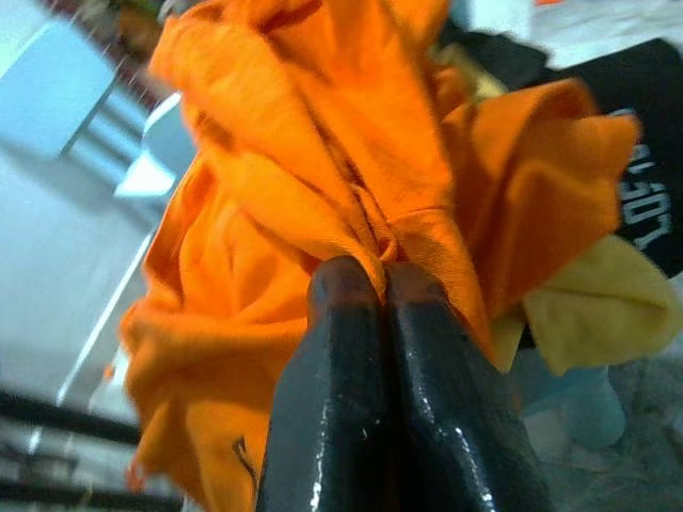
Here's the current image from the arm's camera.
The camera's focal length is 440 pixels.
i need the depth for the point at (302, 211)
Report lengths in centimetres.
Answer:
11.0 cm
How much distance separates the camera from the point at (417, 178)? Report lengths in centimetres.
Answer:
11.0 cm
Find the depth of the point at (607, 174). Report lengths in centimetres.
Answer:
16.4 cm
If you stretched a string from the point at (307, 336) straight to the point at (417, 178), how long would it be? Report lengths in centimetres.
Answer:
5.8 cm
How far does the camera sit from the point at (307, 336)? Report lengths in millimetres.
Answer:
69 mm
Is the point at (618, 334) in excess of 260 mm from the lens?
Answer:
no
